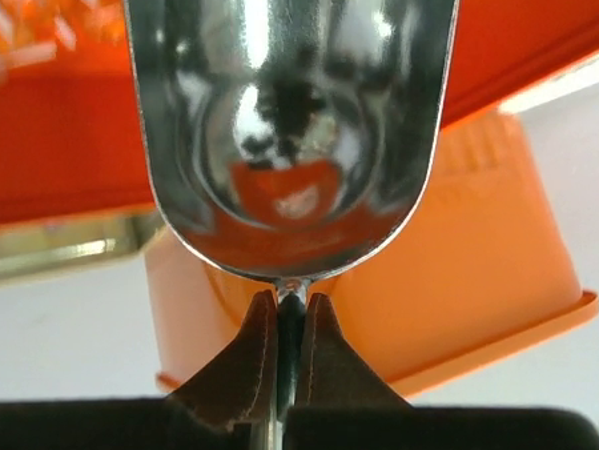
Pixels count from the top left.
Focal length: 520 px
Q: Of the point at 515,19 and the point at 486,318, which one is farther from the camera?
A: the point at 486,318
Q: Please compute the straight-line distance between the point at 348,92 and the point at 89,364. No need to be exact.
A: 67 centimetres
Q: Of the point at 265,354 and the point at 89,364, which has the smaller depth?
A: the point at 265,354
